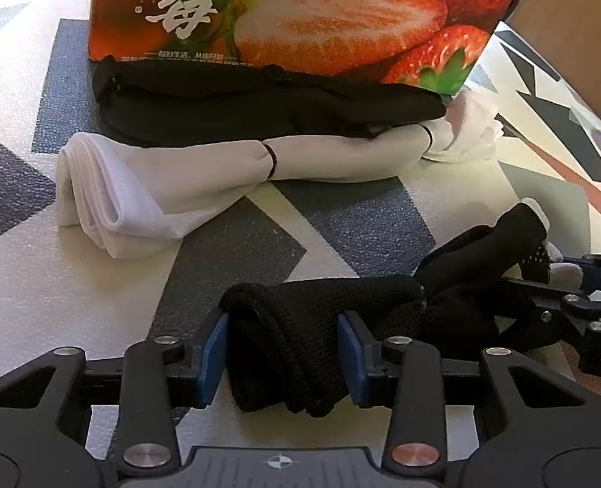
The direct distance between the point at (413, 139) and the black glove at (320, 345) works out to 0.17 m.
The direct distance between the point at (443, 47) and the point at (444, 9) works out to 0.04 m.
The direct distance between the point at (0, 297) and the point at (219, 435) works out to 0.10 m.
